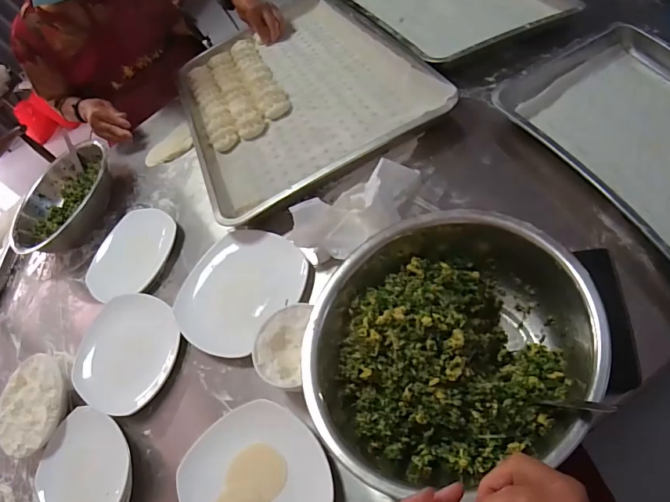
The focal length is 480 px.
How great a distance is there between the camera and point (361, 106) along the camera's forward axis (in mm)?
747

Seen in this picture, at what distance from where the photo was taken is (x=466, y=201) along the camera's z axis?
1.952 feet

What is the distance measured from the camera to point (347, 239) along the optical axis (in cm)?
59.5

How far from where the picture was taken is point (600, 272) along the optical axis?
476 millimetres

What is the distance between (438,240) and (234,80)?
1.880ft

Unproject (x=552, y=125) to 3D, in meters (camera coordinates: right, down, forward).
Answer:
(0.301, -0.184, 0.607)

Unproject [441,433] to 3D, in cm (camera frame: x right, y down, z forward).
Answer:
(10.1, 16.3, 41.3)

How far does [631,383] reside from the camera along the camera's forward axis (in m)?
0.41

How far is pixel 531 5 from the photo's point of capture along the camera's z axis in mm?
760

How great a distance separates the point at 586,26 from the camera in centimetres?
67.2

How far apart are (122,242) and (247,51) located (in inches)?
19.13

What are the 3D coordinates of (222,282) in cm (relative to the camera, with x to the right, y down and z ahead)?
(-14.4, 4.0, 60.9)

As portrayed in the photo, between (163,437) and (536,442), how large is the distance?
44.9 cm

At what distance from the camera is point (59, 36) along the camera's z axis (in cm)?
86.7

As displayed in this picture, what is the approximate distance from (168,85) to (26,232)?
45.3 cm

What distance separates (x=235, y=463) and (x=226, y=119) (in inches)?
23.37

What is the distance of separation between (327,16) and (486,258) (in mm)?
685

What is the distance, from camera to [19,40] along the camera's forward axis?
2.775 ft
